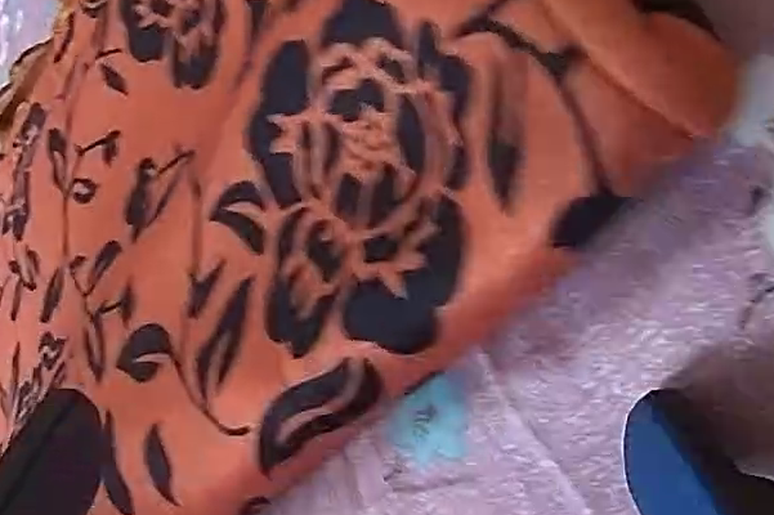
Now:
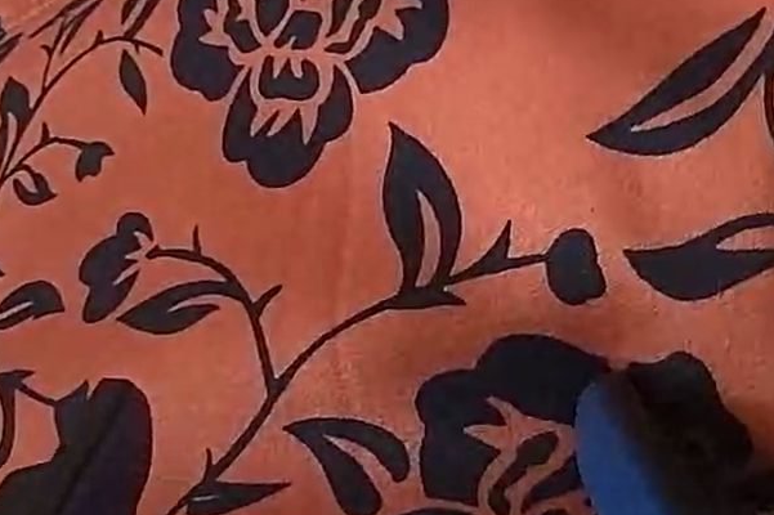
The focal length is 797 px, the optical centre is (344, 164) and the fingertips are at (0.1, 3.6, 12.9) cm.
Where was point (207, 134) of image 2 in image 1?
[164, 81]
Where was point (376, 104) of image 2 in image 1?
out of view
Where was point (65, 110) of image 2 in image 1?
[85, 127]
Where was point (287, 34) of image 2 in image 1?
out of view
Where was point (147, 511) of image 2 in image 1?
[176, 331]
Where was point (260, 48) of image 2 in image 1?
[175, 8]
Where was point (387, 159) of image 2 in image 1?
[250, 21]
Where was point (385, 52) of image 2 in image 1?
out of view
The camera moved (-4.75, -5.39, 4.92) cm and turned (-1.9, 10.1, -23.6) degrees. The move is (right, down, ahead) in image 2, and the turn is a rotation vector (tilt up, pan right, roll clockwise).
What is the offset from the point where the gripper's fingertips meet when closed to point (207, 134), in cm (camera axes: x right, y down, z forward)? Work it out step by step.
Match in image 1: (164, 81)
Lens distortion: small
With the camera's turn undone = (164, 81) rotated by (1.9, -10.1, 23.6) degrees = (69, -49)
Shift in y = -49 - 134 = -183 px
Pixels from centre = -49 - 164 = -213 px
Depth = (focal length · move down - pixels from centre · move ahead) / shift = (797 · (-5.39) - (-213) · 4.92) / (-183) = (-4295.83 - (-1047.96)) / (-183) = -3247.87 / (-183) = 17.7 cm
Right of the camera = (x - centre x) · depth / focal length = (207 - 344) · 17.7 / 797 = -3.0 cm
Down from the camera = (y - centre y) · depth / focal length = (134 - 164) · 17.7 / 797 = -0.7 cm
Offset = (right, down, depth) - fingertips = (-3.0, -0.7, 17.7) - (0.1, 3.6, 12.9) = (-3.1, -4.3, 4.8) cm
Between the fingers? no
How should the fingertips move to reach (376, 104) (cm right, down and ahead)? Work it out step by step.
Match in image 1: out of view, so can't triangulate
Depth by eye ≈ 15.0 cm
Right of the camera = (x - centre x) · depth / focal length = (376 - 344) · 15.0 / 797 = 0.6 cm
Down from the camera = (y - centre y) · depth / focal length = (104 - 164) · 15.0 / 797 = -1.1 cm
Offset = (right, down, depth) - fingertips = (0.6, -1.1, 15.0) - (0.1, 3.6, 12.9) = (0.5, -4.7, 2.1) cm
Between the fingers? no
